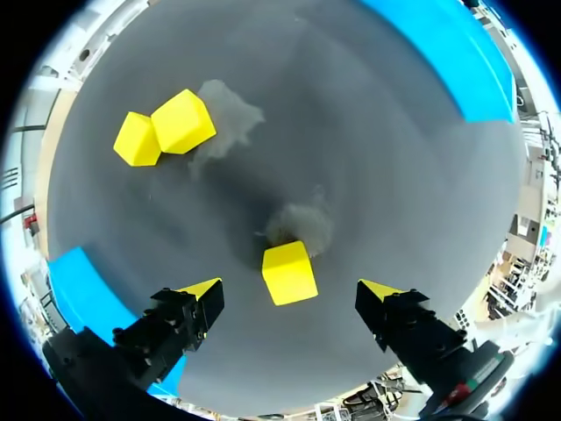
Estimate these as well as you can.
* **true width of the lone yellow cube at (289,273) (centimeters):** 3
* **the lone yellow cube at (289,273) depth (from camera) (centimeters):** 11
